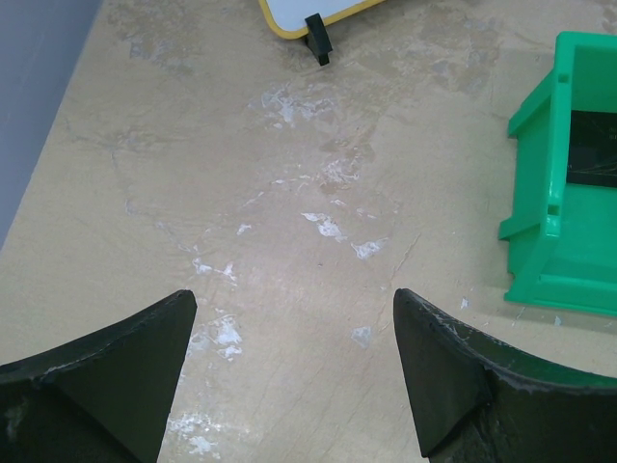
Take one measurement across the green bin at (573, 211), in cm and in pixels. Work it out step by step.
Actual span ≈ 18.2 cm
Edges: (558, 38), (558, 306)
Span in the image = 306 − 38 = 268 px
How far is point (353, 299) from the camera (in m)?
0.305
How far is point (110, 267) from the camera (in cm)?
33.0
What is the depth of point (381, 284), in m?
0.306
